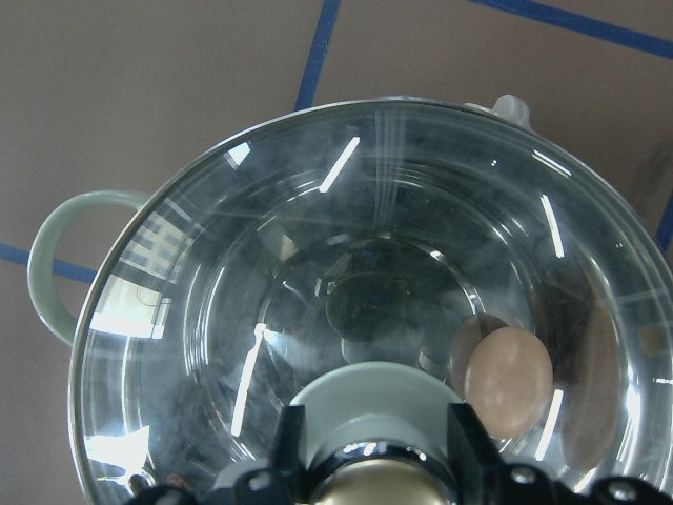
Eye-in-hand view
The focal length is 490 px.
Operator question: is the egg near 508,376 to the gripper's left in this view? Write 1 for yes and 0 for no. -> 0
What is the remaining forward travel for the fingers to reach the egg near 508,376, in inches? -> 3.2 inches.
